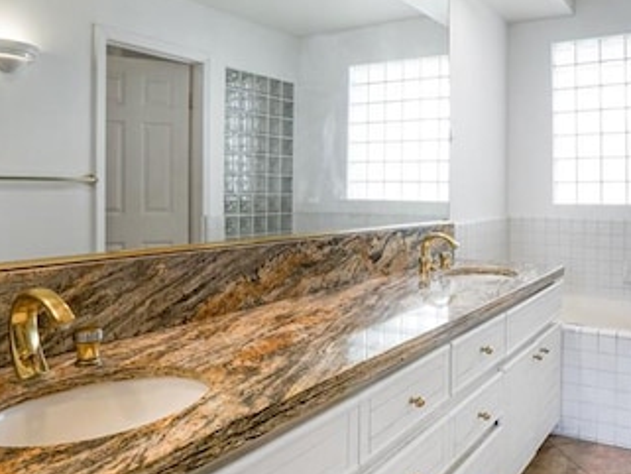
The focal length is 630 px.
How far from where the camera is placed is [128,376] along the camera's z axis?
3.95 ft

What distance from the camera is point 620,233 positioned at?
11.8 feet

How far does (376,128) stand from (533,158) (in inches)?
67.2

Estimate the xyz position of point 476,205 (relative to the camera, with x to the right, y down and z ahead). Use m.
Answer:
(0.93, -0.18, 3.52)

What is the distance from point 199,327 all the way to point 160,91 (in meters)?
0.59

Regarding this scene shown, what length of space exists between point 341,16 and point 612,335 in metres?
1.83

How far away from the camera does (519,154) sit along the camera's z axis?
3.93 m

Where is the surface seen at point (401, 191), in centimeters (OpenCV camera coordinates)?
(39, -20, 277)

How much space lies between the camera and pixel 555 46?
3.82 meters

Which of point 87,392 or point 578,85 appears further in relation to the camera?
point 578,85

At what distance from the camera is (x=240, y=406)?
984 mm

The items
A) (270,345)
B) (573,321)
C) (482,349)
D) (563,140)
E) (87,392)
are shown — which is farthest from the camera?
(563,140)

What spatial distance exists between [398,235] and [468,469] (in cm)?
114

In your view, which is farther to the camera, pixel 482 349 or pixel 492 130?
pixel 492 130

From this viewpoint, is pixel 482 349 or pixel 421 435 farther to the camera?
pixel 482 349

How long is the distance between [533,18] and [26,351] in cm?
363

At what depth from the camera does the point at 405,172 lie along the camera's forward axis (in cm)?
279

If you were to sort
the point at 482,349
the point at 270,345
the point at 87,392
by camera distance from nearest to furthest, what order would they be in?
the point at 87,392
the point at 270,345
the point at 482,349

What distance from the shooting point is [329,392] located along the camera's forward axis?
3.66 feet

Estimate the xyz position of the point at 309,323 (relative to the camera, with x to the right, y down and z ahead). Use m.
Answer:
(-0.01, 0.22, 1.62)

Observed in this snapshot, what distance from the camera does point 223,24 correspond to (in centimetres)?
182

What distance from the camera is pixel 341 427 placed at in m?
1.17

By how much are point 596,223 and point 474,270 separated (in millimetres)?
1362
